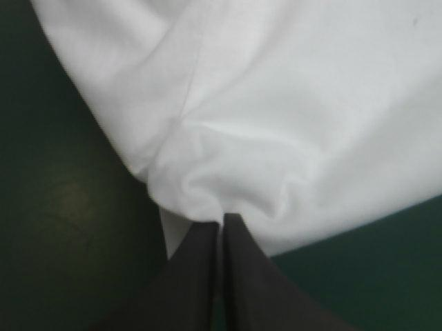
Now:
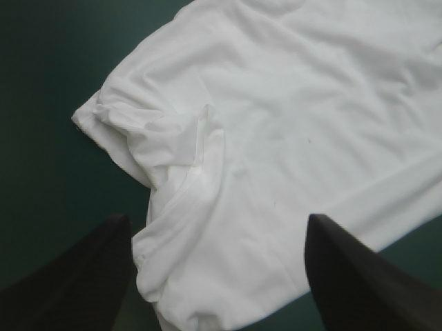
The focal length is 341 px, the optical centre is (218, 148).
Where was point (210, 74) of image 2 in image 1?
out of view
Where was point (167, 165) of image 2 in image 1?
out of view
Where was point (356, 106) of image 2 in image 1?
out of view
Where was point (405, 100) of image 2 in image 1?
out of view
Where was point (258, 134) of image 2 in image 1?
out of view
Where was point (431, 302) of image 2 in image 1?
on the gripper
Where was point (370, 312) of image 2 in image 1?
on the gripper
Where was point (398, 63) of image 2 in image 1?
out of view
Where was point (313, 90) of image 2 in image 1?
out of view
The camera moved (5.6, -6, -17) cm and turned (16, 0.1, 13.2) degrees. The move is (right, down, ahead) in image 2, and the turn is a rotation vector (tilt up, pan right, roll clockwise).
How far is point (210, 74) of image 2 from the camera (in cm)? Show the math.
Same point in image 1: out of view, so can't triangulate
Estimated depth ≈ 33.0 cm
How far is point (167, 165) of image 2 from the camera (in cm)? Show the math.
Same point in image 1: out of view, so can't triangulate
Estimated depth ≈ 27.3 cm
